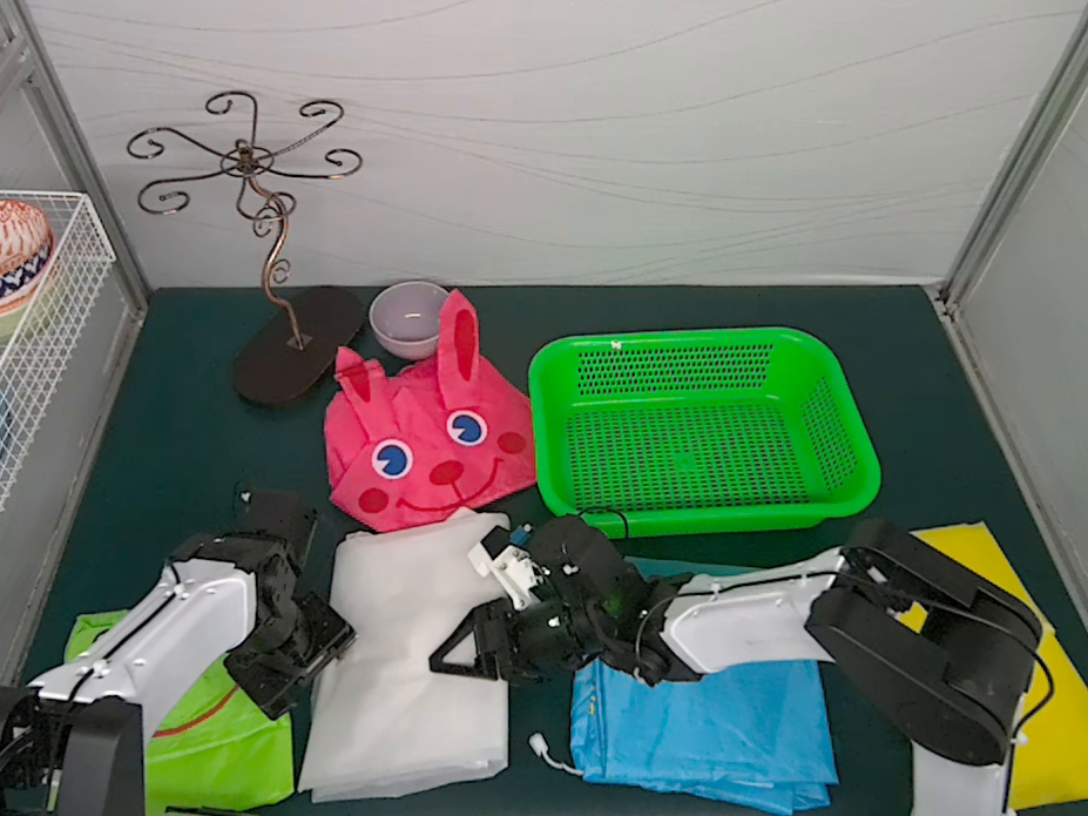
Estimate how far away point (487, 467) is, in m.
1.025
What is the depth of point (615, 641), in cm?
72.1
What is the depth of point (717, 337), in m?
1.059
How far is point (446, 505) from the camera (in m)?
0.999
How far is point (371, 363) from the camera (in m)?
1.127
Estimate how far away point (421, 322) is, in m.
1.161
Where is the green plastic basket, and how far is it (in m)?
(700, 426), 1.088 m
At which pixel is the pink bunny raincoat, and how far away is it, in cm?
(414, 436), 105.4 cm
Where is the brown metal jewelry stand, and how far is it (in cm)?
(309, 331), 116.3 cm
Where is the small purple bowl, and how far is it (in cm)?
(404, 309), 114.5 cm
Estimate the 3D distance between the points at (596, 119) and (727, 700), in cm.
68.3
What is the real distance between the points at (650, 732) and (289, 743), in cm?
34.9
